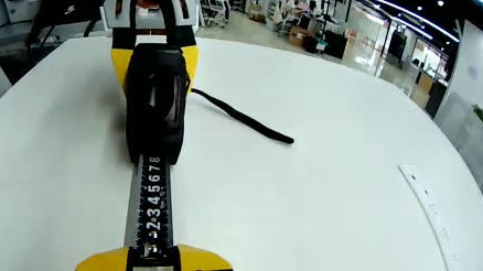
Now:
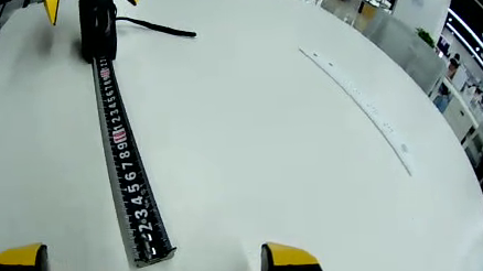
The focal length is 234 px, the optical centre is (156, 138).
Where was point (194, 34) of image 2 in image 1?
[289, 134]
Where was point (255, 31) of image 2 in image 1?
[353, 131]
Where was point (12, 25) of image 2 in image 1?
[57, 58]
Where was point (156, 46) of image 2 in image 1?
[236, 148]
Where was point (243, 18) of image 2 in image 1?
[337, 106]
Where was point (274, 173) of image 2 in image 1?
out of view
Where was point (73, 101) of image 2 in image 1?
[92, 236]
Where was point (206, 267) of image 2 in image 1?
out of view
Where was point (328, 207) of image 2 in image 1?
out of view
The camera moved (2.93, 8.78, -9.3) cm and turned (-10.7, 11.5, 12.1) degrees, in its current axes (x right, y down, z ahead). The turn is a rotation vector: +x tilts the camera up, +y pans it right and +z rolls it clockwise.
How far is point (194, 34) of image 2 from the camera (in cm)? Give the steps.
In image 1: (289, 134)
Lens distortion: too large to triangulate
Depth ≈ 33.3 cm
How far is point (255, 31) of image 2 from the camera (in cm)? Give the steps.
In image 1: (353, 131)
Lens distortion: too large to triangulate
Depth ≈ 38.0 cm
